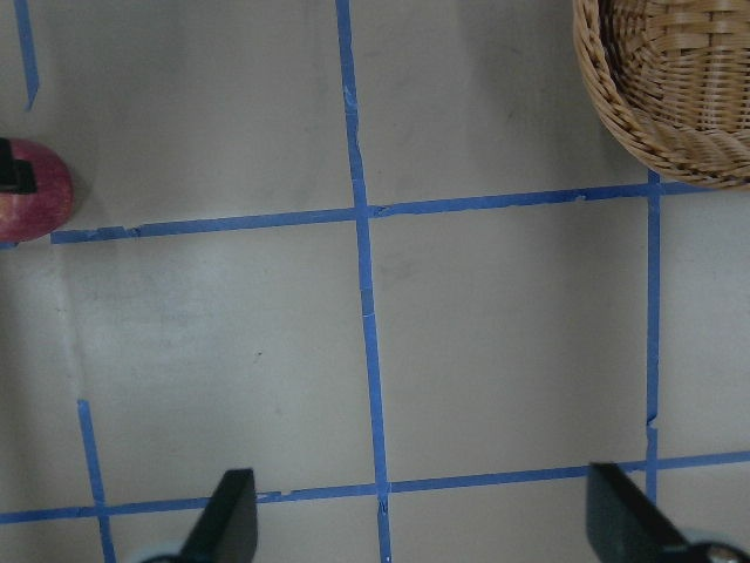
In this picture, how far from the camera is the red apple?
(1) 38 centimetres (2) 79 centimetres
Answer:
(1)
To get the red apple straight ahead of the gripper, up or down in its camera view?
(1) down (2) up
Answer:
(2)
How far to the left or right of where the gripper is pointing is the red apple?
(1) left 26 centimetres (2) right 26 centimetres
Answer:
(1)
